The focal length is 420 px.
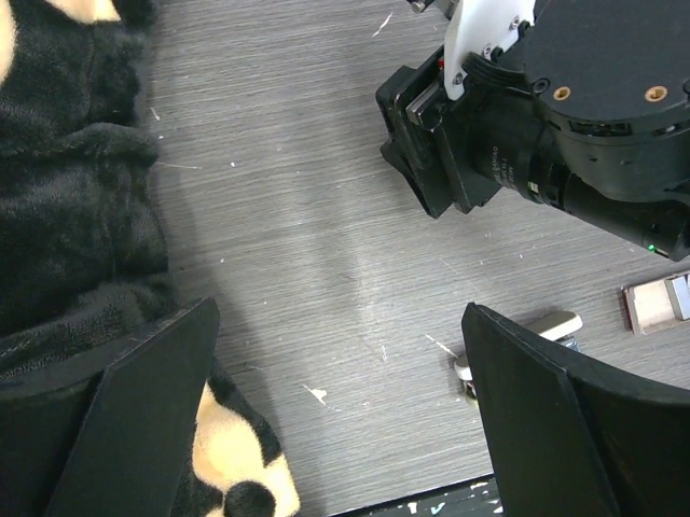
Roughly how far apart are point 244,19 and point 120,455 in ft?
1.057

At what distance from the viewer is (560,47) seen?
115mm

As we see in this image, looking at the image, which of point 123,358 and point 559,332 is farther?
point 559,332

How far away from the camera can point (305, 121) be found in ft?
1.062

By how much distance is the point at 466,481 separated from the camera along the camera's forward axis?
34.6cm

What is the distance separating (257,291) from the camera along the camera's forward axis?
323 millimetres

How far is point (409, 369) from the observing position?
0.338m

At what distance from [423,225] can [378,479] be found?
20.7 centimetres

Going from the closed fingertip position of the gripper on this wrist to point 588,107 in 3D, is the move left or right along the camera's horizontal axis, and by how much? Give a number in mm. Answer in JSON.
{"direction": "right", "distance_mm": 65}

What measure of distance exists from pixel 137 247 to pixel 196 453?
4.96 inches

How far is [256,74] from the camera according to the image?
12.55 inches

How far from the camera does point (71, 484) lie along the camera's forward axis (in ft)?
0.232

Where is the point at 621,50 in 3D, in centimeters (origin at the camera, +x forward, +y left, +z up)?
(10.5, -6.9, 5.3)

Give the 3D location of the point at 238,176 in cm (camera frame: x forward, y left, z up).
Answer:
(31.9, 8.0, 6.4)

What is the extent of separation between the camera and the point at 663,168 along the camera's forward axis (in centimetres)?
12.5

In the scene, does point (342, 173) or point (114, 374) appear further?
point (342, 173)

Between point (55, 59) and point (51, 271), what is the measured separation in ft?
0.351

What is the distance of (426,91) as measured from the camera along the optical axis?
203 mm

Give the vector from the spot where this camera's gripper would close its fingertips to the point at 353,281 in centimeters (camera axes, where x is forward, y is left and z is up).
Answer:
(18.2, -0.8, 0.0)

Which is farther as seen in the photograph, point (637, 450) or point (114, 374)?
point (114, 374)

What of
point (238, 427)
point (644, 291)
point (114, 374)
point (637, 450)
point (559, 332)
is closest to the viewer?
point (637, 450)

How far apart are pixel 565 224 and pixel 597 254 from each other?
3.9 cm

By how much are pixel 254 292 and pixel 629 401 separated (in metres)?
0.283

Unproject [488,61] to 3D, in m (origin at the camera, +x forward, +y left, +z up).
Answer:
(0.187, -0.064, 0.088)

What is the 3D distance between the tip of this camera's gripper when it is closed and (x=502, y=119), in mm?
125

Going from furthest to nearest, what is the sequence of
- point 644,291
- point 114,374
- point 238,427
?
point 644,291
point 238,427
point 114,374

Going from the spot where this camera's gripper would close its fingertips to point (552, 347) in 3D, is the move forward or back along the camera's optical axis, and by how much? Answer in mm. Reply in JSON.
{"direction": "back", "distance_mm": 50}
